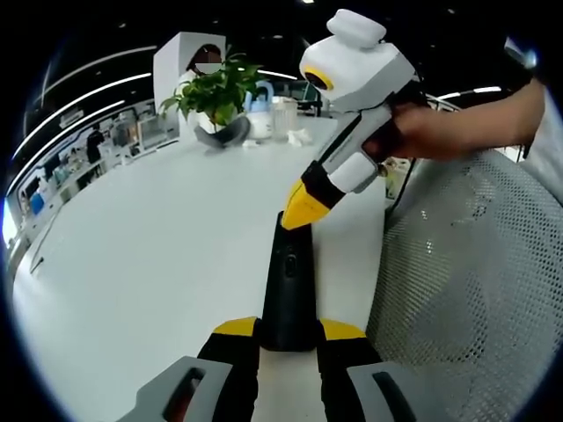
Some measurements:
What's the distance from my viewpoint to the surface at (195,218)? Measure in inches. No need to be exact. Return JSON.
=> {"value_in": 9}
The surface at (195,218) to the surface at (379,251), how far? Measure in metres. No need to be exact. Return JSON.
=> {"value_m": 0.23}
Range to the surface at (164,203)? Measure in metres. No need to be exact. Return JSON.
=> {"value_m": 0.26}
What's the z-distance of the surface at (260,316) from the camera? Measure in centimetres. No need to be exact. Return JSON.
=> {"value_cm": 13}
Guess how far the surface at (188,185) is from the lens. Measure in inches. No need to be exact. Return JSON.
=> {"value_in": 12}
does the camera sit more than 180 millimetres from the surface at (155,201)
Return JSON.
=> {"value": true}
